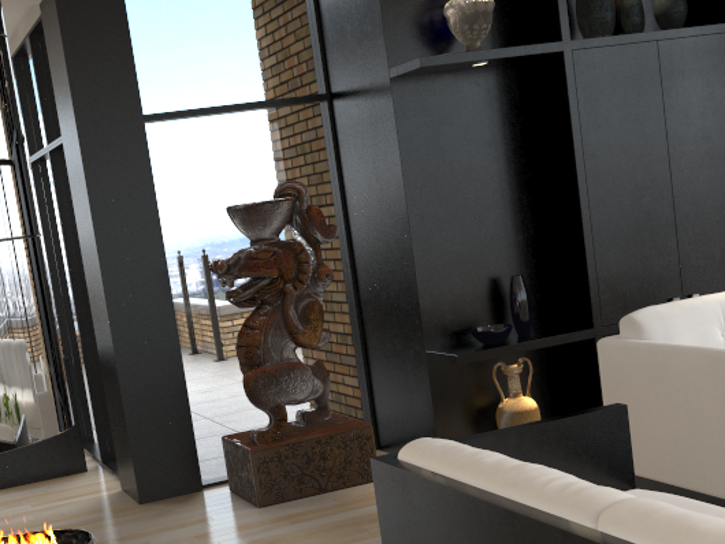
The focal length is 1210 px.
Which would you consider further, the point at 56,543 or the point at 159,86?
the point at 159,86

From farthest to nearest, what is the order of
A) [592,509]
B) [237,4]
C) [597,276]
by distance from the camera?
[237,4]
[597,276]
[592,509]

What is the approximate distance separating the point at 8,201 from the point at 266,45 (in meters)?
3.49

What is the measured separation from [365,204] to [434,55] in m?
0.89

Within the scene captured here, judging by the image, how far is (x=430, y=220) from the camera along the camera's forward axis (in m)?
6.18

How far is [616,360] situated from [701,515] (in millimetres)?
2713

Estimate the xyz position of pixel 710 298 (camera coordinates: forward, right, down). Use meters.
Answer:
(5.03, 1.42, 0.11)

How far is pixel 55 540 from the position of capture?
366cm

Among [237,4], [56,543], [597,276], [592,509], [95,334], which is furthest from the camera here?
[95,334]

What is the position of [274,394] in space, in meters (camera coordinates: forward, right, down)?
(6.04, -0.44, 0.62)

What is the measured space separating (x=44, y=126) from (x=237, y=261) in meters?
2.09

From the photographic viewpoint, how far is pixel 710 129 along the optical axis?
6410 millimetres

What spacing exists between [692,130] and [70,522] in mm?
3794

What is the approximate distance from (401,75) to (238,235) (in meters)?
1.31

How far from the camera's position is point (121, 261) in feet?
20.7

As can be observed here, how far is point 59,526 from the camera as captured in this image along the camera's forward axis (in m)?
6.10

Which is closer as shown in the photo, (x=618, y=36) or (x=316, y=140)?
(x=618, y=36)

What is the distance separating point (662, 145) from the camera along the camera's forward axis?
248 inches

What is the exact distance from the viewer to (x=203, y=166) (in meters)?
6.61

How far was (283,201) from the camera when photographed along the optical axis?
6086 mm

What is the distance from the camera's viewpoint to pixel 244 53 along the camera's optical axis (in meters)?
6.70

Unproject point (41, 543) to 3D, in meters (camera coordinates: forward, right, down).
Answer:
(3.45, -0.94, 0.80)
